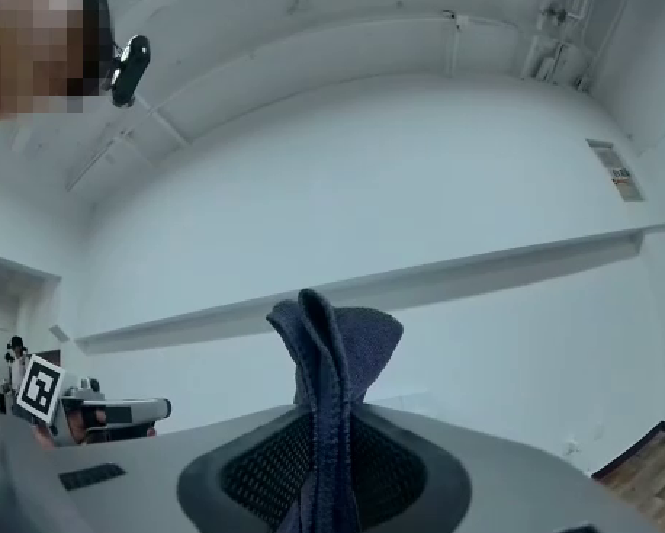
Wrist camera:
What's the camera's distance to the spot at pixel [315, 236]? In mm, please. It's 1096mm away.
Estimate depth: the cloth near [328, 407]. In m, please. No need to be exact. 0.09m, roughly.
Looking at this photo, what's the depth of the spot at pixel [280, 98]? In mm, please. Around 1601mm.
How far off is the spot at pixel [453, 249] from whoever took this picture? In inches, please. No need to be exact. Roughly 37in.
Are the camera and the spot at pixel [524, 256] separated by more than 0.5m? yes
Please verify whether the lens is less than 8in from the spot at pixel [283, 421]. yes
